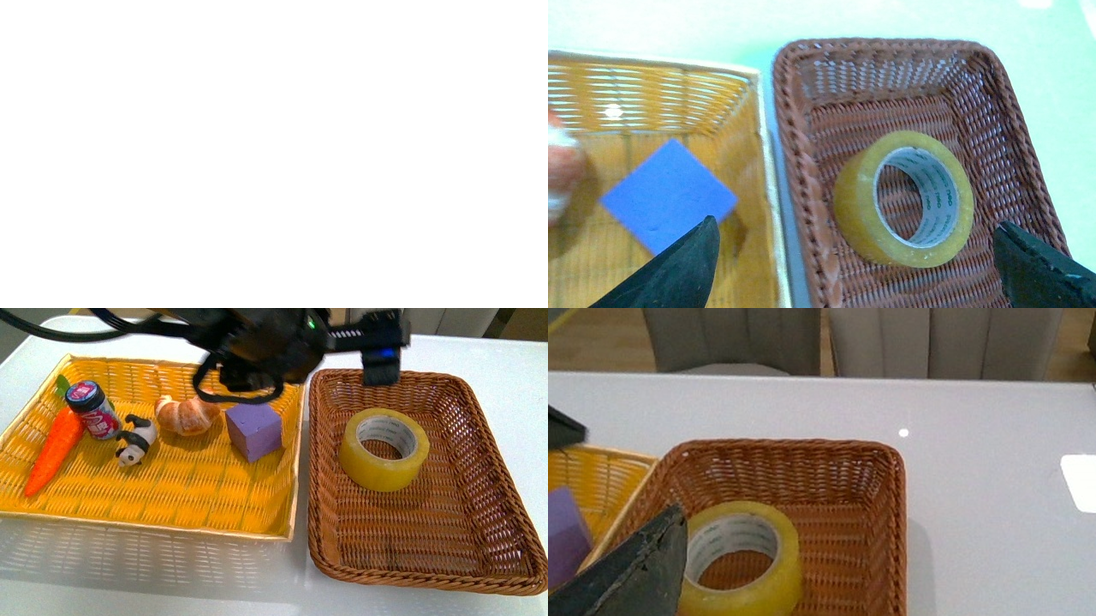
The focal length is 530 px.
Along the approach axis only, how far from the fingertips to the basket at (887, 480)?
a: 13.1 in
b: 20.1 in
a: 13.1 in
